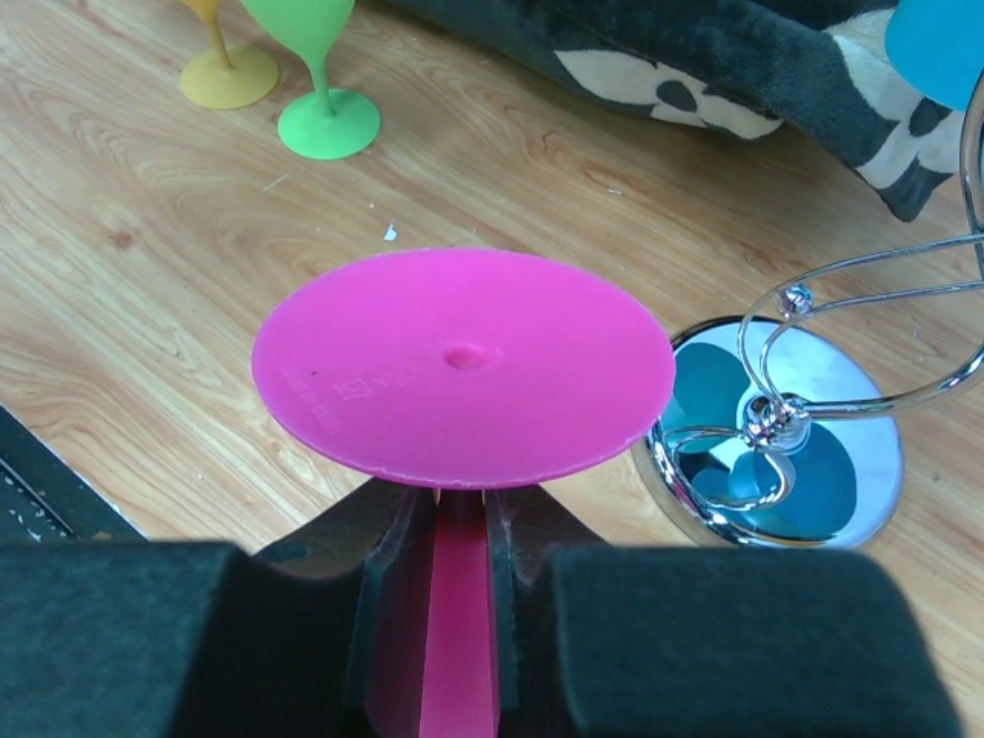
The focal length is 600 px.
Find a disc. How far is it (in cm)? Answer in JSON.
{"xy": [432, 368], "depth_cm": 10.5}
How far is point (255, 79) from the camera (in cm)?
45.9
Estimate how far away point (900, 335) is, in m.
0.38
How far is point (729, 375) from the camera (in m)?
0.33
